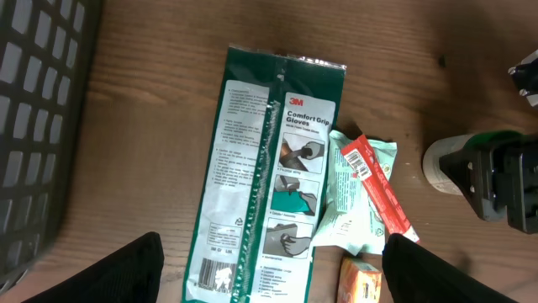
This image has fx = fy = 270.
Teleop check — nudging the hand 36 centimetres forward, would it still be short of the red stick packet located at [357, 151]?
no
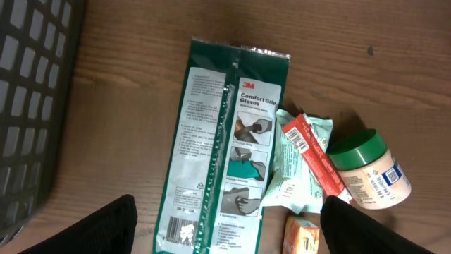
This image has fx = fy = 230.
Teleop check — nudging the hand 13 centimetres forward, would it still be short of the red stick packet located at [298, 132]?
yes
